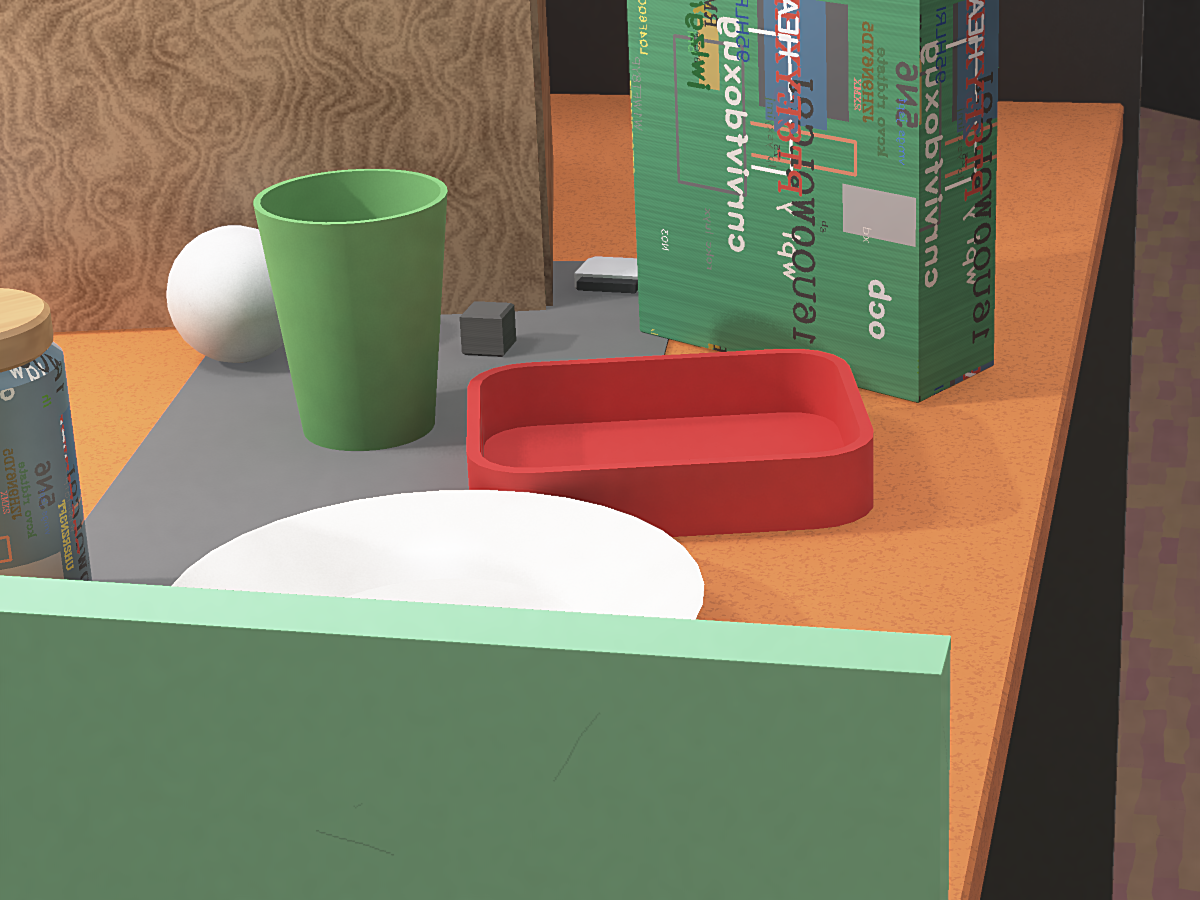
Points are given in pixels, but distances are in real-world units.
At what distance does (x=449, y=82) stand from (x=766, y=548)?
35.4 centimetres

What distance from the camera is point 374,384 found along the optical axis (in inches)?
45.40

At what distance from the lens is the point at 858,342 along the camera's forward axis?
1.206 metres

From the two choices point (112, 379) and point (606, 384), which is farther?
point (112, 379)

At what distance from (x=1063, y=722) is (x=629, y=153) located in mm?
539

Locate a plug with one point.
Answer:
[607, 275]

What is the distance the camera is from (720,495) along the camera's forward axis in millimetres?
1060

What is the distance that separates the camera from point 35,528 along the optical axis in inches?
38.44

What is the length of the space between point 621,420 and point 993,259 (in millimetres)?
191

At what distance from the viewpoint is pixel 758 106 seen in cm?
120.3

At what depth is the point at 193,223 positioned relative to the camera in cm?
131.8

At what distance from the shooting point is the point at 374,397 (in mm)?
1156

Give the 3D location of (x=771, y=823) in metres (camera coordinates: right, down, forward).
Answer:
(0.040, 0.088, 0.616)

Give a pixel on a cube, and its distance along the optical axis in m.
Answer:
(488, 329), 1.270 m

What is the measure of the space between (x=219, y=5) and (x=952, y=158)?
1.213 ft

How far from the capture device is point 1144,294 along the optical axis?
402.7 cm

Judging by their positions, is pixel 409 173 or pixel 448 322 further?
pixel 448 322

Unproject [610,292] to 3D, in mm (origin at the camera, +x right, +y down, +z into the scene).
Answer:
(5, -82, 1360)

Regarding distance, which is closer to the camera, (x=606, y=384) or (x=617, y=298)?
(x=606, y=384)
